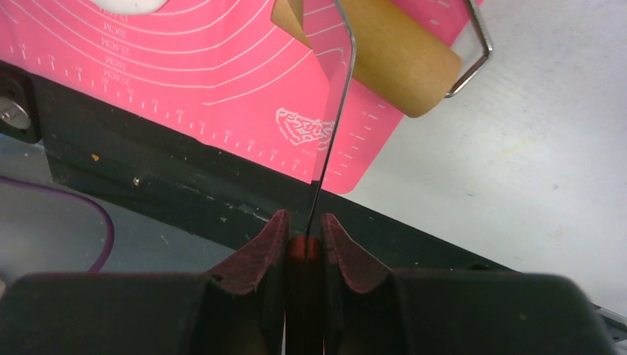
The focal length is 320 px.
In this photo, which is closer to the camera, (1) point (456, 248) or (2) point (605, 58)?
(2) point (605, 58)

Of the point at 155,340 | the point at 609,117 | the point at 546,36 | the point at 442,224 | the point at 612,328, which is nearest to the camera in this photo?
the point at 155,340

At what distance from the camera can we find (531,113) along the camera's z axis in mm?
200

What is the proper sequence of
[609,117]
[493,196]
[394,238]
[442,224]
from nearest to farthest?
1. [609,117]
2. [493,196]
3. [442,224]
4. [394,238]

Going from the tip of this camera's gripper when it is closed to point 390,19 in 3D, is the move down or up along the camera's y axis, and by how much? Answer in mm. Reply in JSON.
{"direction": "up", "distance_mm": 92}

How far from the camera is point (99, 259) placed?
0.425 meters

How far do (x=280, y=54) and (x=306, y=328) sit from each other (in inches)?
6.43

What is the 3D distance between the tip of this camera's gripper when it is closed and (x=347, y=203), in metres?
0.136

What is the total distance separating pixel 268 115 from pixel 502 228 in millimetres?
217

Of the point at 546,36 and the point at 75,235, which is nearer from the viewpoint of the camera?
the point at 546,36

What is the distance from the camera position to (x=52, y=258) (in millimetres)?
448

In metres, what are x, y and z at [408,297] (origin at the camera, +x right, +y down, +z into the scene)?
(0.010, 0.012, 0.032)

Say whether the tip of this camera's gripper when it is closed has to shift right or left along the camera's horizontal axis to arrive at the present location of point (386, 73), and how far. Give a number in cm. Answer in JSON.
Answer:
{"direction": "right", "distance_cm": 4.0}

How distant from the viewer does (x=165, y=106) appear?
24.1 cm

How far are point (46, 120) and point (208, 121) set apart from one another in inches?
5.93

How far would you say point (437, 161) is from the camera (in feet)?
0.776

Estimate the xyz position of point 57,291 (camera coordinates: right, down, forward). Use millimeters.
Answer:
(-25, 11, 32)

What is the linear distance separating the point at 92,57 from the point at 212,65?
8.9cm

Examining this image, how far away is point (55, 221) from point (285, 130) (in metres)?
0.331

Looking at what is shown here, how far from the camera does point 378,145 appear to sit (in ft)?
0.771

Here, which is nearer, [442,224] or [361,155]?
[361,155]

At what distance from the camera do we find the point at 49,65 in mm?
233

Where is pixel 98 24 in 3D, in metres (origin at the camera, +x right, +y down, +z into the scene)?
(-0.138, -0.099, 0.206)

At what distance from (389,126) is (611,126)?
0.135 metres

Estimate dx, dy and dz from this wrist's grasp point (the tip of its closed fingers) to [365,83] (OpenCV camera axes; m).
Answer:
(0.032, -0.068, 0.020)

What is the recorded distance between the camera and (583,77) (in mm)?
181

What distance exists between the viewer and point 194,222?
13.10 inches
